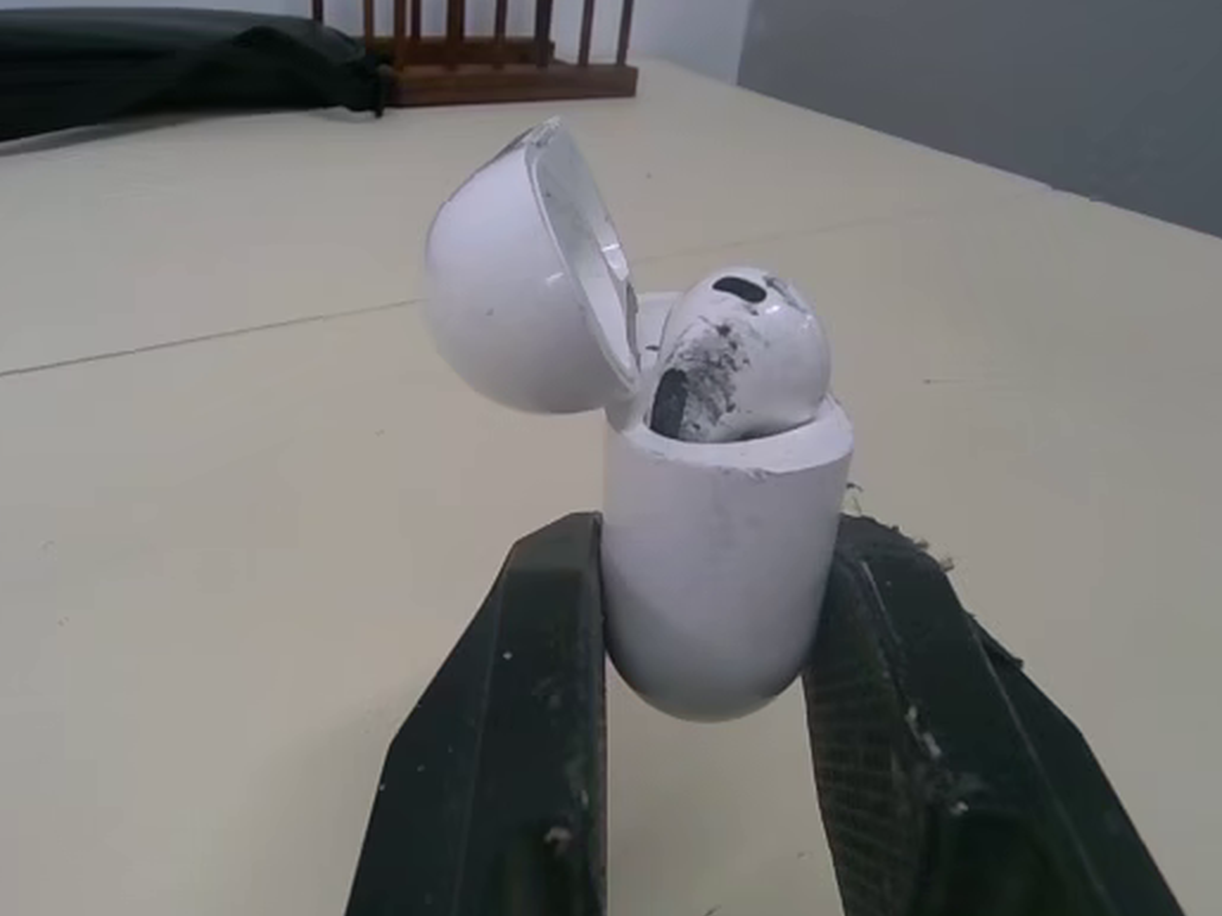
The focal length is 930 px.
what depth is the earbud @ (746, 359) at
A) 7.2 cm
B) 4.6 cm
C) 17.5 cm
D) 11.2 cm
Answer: A) 7.2 cm
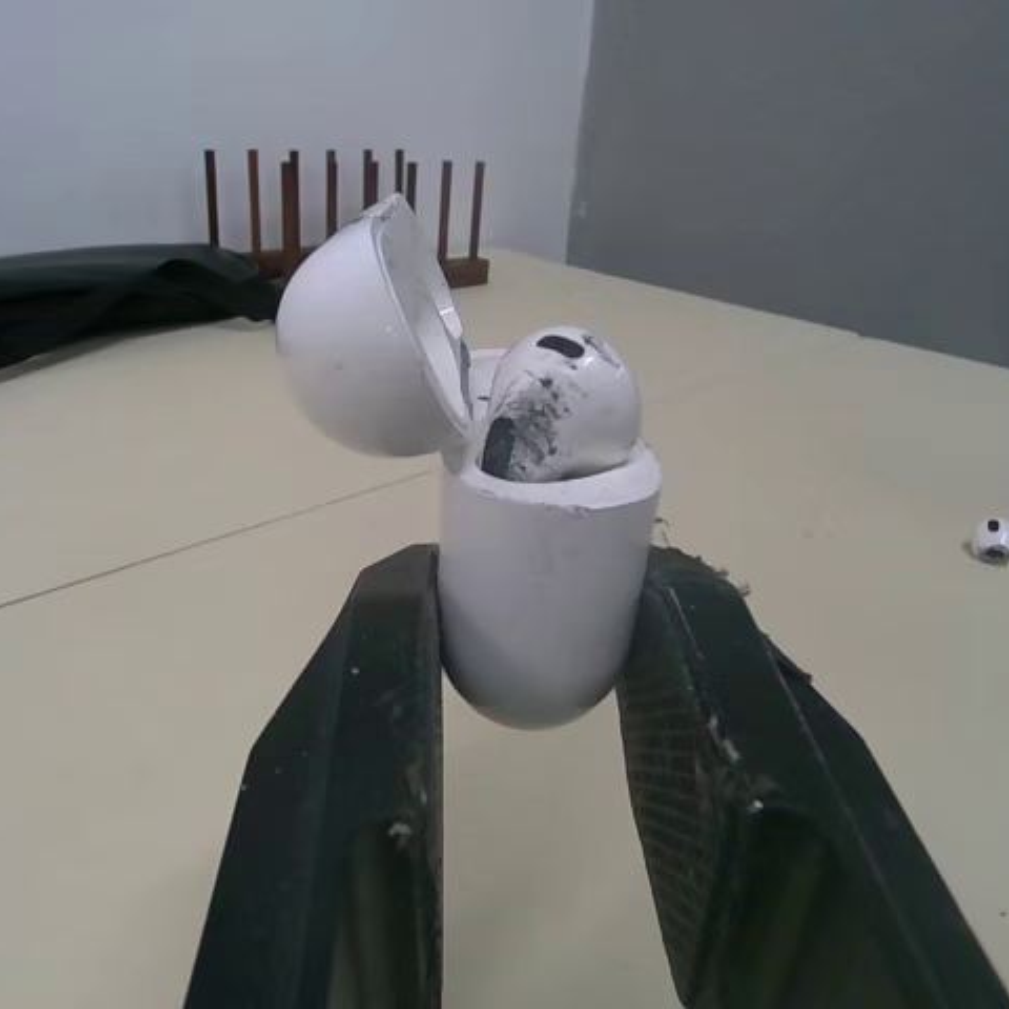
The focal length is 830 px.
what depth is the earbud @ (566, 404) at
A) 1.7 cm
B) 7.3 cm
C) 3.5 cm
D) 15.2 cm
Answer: B) 7.3 cm
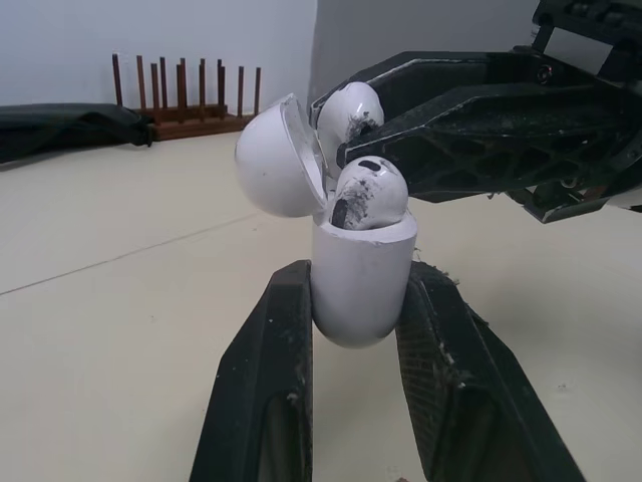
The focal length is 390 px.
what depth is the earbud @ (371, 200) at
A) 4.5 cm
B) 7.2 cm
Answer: B) 7.2 cm
